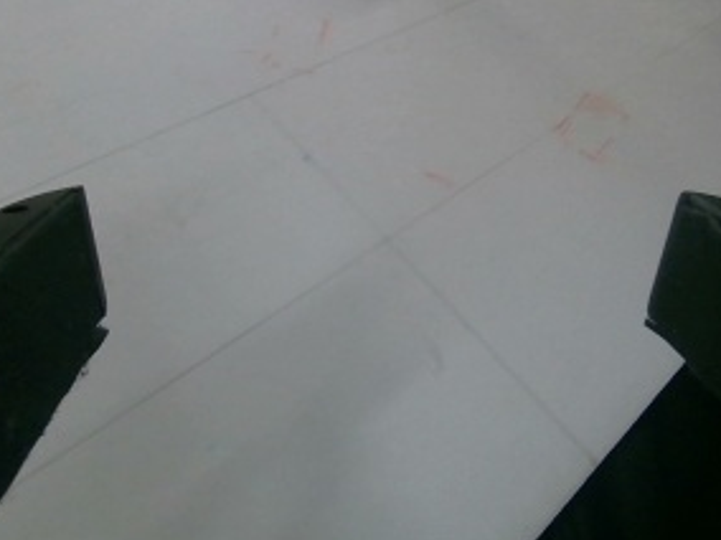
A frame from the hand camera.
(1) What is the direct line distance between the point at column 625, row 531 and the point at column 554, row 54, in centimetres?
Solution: 23.6 centimetres
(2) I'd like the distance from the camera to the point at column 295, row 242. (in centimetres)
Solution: 20.8 centimetres
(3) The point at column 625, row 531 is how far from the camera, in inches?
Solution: 7.1 inches
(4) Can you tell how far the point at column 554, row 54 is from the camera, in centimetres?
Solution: 30.0 centimetres
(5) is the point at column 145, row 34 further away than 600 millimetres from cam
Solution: no
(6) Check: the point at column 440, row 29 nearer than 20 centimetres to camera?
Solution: no
